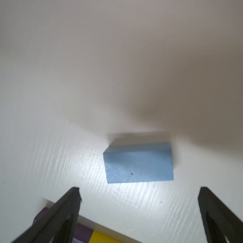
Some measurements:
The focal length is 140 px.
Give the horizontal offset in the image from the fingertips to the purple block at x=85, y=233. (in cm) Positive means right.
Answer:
-6
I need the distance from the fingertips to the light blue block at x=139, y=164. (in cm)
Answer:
3
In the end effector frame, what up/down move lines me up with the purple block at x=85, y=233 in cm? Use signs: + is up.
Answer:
-8
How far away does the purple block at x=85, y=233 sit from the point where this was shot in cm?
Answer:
15
